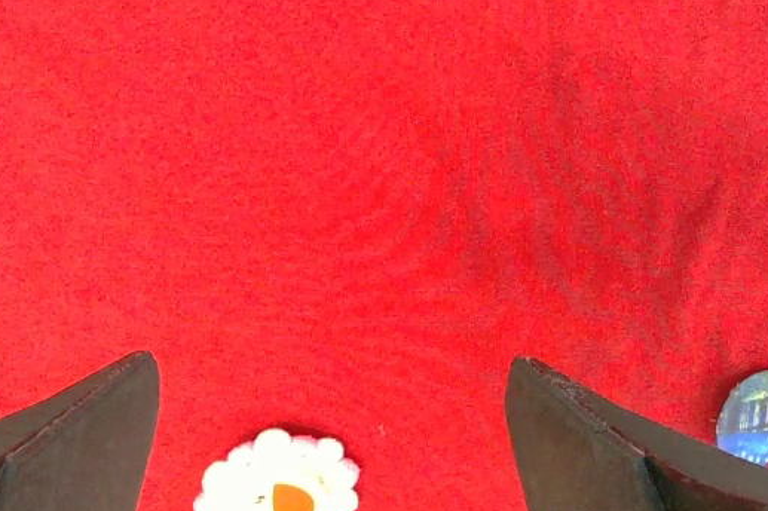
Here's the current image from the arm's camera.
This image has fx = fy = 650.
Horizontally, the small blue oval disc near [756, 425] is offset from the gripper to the right.
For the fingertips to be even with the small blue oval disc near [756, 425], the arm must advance five centimetres.
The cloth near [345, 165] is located ten centimetres from the end effector's fingertips.
